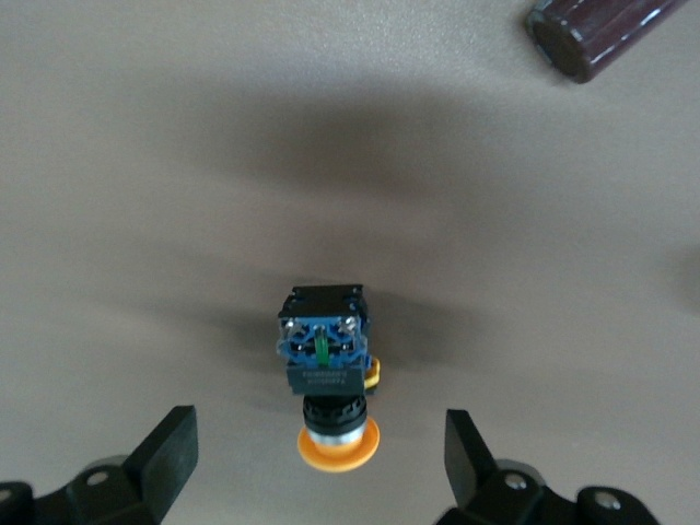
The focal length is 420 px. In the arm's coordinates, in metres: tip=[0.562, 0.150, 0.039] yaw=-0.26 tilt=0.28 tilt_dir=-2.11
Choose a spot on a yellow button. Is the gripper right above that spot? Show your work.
Yellow button: at (326, 377)
Spot straight below the gripper: (329, 392)
Offset right in the picture ≈ -0.001 m
Offset up in the picture ≈ 0.008 m
Picture right, in the arm's axes = (cos(yaw), sin(yaw)) = (cos(-0.26), sin(-0.26)) = (0.966, -0.257)
Picture up, in the arm's axes = (-sin(yaw), cos(yaw)) = (0.257, 0.966)
Move = offset right × picture right + offset up × picture up = -0.001 × (0.966, -0.257) + 0.008 × (0.257, 0.966) = (0.001, 0.008) m
Goal = tip + move = (0.562, 0.150) + (0.001, 0.008) = (0.563, 0.158) m
Distance to move = √(0.001² + 0.008²) = 0.008 m
Lined up (within 0.02 m)? 0.008 < 0.02, so yes
